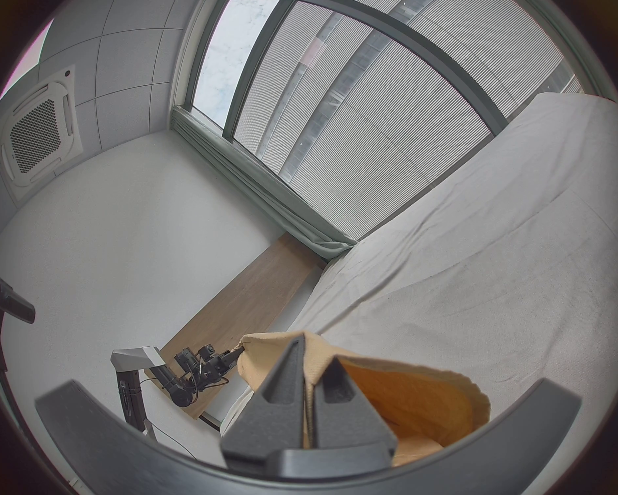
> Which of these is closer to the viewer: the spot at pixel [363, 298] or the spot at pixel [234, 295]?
Looks like the spot at pixel [363, 298].
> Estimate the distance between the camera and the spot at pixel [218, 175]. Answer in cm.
Around 154cm.
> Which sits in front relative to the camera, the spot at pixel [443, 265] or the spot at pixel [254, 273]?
The spot at pixel [443, 265] is closer to the camera.
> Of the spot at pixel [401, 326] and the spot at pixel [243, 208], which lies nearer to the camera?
That would be the spot at pixel [401, 326].
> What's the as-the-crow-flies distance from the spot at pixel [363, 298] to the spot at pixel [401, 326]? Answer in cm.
Approximately 26cm.
